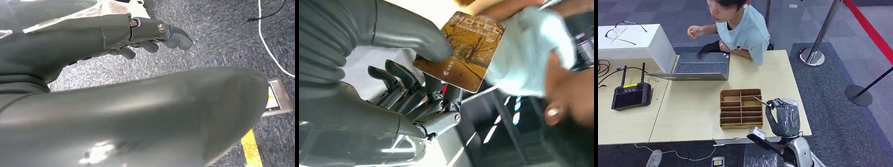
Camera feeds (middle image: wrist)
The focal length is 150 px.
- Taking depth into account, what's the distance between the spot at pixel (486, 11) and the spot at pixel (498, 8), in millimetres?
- Approximately 43 millimetres.
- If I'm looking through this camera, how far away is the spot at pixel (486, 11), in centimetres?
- Approximately 55.8 centimetres.
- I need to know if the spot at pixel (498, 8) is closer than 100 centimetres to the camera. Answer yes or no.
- Yes.
